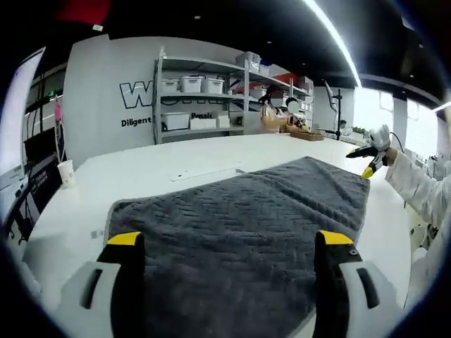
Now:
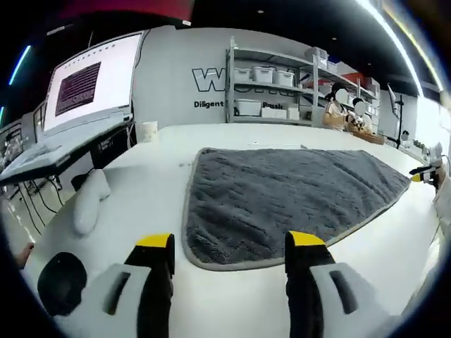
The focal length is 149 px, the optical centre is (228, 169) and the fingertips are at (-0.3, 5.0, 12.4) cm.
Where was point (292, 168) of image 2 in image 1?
[229, 220]
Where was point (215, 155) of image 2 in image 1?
[129, 212]
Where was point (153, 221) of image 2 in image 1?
out of view
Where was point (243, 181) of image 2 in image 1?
[165, 264]
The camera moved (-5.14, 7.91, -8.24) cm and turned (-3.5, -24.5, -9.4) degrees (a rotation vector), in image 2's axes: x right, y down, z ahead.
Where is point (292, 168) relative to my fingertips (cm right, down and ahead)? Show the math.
In image 1: (229, 220)
Lens distortion: small
Without the rotation = (229, 220) rotated by (3.5, 24.5, 9.4) degrees = (287, 219)
Disparity in y = 219 − 168 = 51 px
Pixels from centre = 219 − 169 = 50 px
Depth = (focal length × move down − pixels from centre × move ahead) / disparity = (149 × 7.91 − 50 × (-8.24)) / 51 = (1178.59 − (-412)) / 51 = 1590.59 / 51 = 31.2 cm
Right of the camera ≈ 14.2 cm
Down from the camera ≈ -0.1 cm
Offset = (right, down, depth) − fingertips = (14.2, -0.1, 31.2) − (-0.3, 5.0, 12.4) = (14.5, -5.1, 18.8) cm
Is that point where the fingertips would close? no
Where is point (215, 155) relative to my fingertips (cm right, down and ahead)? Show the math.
In image 1: (129, 212)
Lens distortion: too large to triangulate
Depth ≈ 37.3 cm
Right of the camera = (x − centre x) × depth / focal length = (215 − 228) × 37.3 / 149 = -3.3 cm
Down from the camera = (y − centre y) × depth / focal length = (155 − 169) × 37.3 / 149 = -3.5 cm
Offset = (right, down, depth) − fingertips = (-3.3, -3.5, 37.3) − (-0.3, 5.0, 12.4) = (-3.0, -8.5, 24.9) cm
Is that point where the fingertips would close? no
